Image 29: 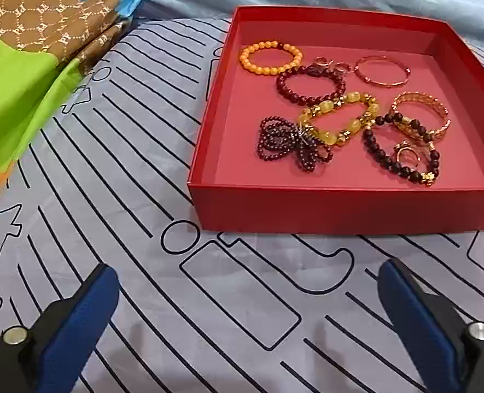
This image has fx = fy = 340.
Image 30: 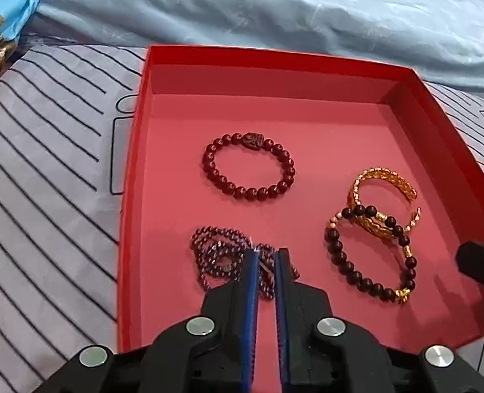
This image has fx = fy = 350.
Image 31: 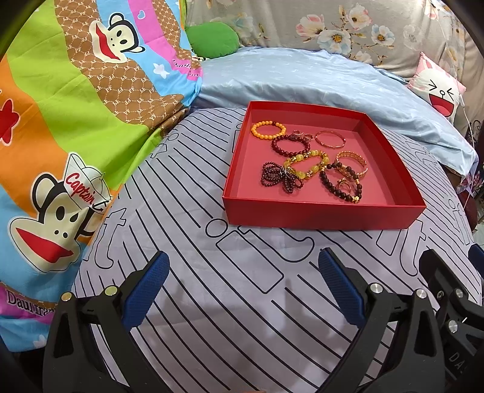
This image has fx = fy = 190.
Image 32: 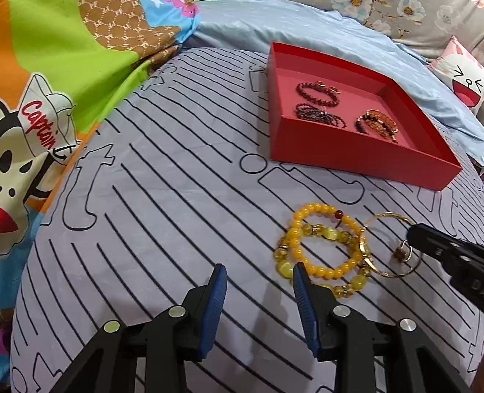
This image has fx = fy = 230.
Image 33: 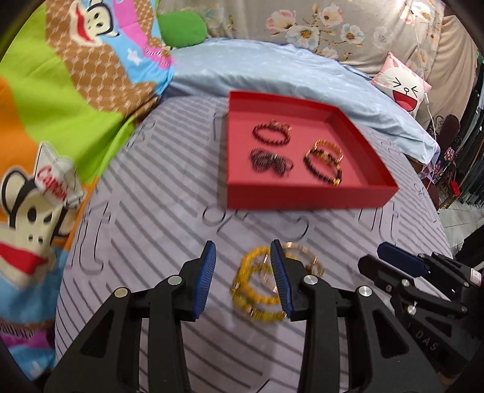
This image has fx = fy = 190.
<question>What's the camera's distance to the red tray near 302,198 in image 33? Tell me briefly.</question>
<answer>195 millimeters, roughly.</answer>
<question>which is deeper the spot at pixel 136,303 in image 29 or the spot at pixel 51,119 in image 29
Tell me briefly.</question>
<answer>The spot at pixel 51,119 in image 29 sits farther back.</answer>
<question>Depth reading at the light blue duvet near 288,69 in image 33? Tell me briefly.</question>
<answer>The depth is 526 millimeters.</answer>
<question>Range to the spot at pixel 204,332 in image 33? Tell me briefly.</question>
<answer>The depth is 132 millimeters.</answer>
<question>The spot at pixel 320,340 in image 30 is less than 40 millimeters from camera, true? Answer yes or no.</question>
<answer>No.</answer>
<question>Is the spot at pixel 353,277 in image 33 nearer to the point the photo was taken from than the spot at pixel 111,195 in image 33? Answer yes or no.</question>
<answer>Yes.</answer>
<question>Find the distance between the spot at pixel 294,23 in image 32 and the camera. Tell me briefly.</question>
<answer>Approximately 501 millimeters.</answer>
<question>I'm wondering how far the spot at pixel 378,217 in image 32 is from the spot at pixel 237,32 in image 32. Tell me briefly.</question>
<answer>That's roughly 475 millimeters.</answer>
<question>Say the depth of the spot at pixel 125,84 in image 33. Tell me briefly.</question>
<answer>314 millimeters from the camera.</answer>
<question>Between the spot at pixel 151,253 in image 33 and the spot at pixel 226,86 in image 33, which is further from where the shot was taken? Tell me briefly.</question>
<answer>The spot at pixel 226,86 in image 33 sits farther back.</answer>
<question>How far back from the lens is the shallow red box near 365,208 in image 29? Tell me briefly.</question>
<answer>Roughly 175 millimeters from the viewpoint.</answer>
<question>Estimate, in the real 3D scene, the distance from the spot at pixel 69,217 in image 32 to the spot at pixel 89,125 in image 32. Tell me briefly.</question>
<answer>About 174 millimeters, straight-line.</answer>
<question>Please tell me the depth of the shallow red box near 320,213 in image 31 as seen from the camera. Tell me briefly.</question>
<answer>The shallow red box near 320,213 in image 31 sits about 168 millimeters away.</answer>
